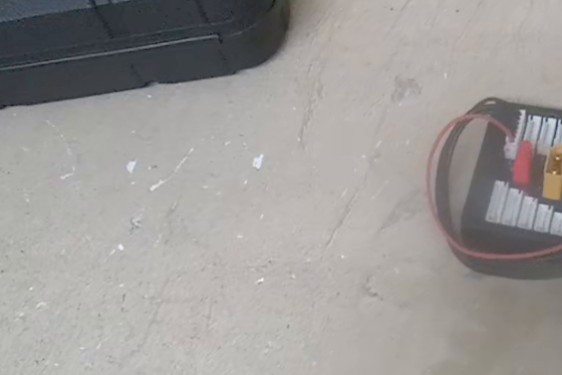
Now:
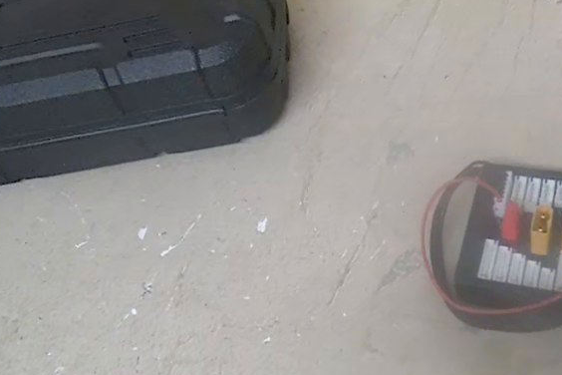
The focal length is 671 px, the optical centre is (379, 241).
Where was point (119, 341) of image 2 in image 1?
[104, 277]
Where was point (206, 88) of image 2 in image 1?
[200, 11]
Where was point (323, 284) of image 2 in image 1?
[321, 224]
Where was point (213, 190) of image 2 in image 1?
[207, 124]
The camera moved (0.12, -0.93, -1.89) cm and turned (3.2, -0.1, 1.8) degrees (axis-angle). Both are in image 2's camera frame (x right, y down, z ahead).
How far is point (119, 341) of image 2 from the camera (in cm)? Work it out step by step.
Same point in image 1: (104, 277)
Lens distortion: small, but non-square pixels can throw off triangulation
Depth by eye ~ 34.5 cm
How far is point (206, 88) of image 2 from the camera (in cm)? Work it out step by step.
Same point in image 1: (200, 11)
Lens distortion: small, but non-square pixels can throw off triangulation
Depth by eye ~ 36.1 cm
